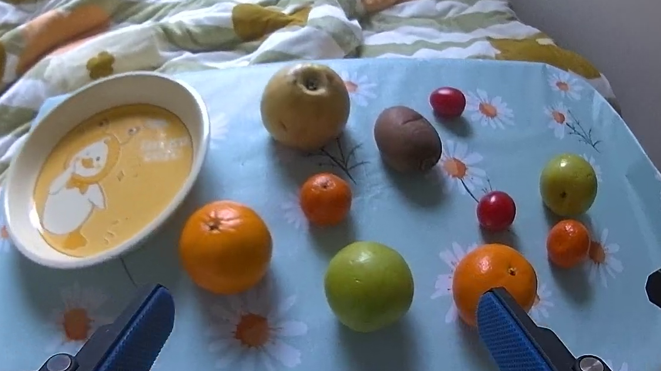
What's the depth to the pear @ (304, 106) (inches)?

10.3 inches

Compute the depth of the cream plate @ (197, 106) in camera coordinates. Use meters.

0.277 meters

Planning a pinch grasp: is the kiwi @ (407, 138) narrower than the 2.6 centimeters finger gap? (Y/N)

N

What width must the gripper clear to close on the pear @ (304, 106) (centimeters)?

6.9 centimeters

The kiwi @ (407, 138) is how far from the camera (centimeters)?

26.9 centimeters

